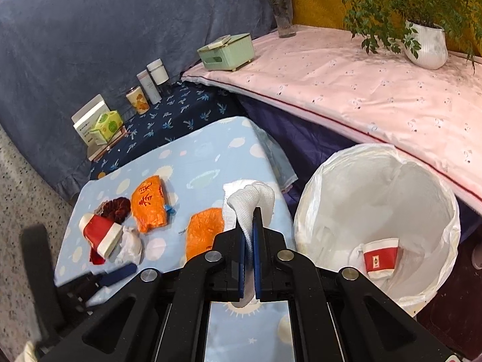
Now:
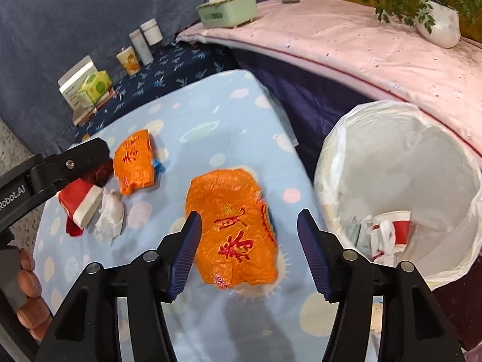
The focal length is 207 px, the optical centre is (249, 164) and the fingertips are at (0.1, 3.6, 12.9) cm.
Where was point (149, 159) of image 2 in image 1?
[162, 204]
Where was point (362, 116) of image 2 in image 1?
[340, 161]
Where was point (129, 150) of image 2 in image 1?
[144, 195]
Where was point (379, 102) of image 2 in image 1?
[357, 147]
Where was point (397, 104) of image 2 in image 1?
[374, 145]
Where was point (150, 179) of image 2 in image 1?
[163, 220]
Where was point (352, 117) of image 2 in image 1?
[329, 164]
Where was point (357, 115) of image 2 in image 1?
[335, 162]
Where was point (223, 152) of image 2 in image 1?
[223, 198]
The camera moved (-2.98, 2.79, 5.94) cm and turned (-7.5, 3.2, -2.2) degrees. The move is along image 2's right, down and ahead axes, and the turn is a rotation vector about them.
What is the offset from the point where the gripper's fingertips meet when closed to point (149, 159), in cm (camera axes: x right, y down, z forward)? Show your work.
Match in image 1: (162, 204)
Lens distortion: too large to triangulate
Depth ≈ 28.5 cm
Right of the camera ≈ -15.0 cm
Down from the camera ≈ -0.7 cm
From the fingertips = (right, down, depth) - fingertips = (-15.0, -0.7, 28.5) - (0.1, 3.6, 12.9) = (-15.1, -4.3, 15.6) cm
Is that point where the fingertips would close? no
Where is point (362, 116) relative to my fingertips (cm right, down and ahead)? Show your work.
Match in image 1: (340, 161)
Lens distortion: too large to triangulate
Depth ≈ 24.9 cm
Right of the camera ≈ 15.5 cm
Down from the camera ≈ -6.6 cm
From the fingertips = (right, down, depth) - fingertips = (15.5, -6.6, 24.9) - (0.1, 3.6, 12.9) = (15.4, -10.2, 12.0) cm
Is that point where the fingertips would close? no
